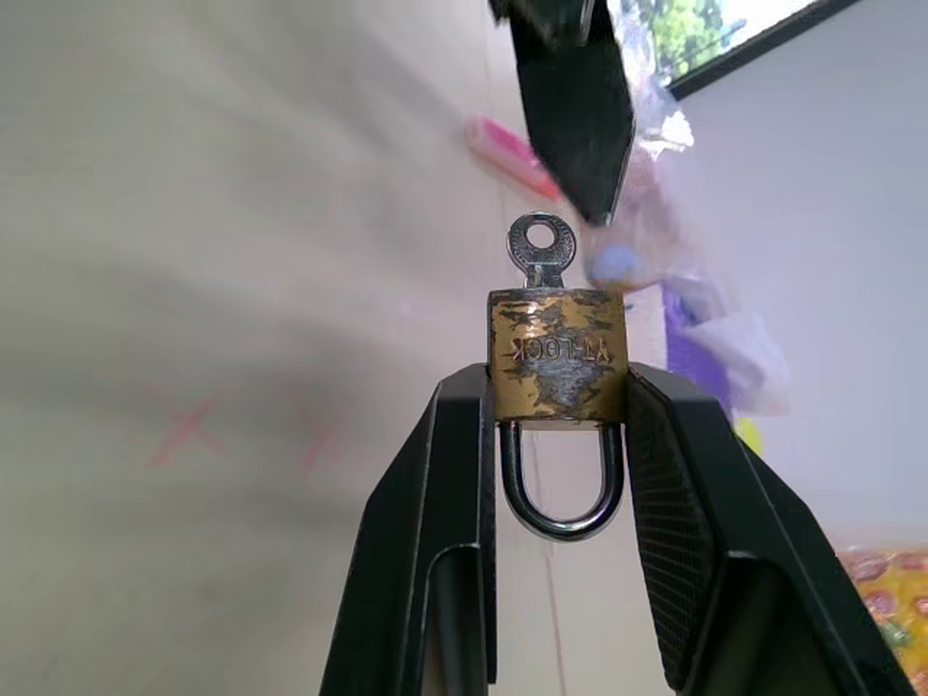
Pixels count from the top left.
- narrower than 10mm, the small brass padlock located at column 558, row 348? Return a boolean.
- false
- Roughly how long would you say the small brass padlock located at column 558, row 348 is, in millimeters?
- Somewhere around 64mm.
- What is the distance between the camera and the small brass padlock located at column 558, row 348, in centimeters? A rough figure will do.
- Its depth is about 10cm.
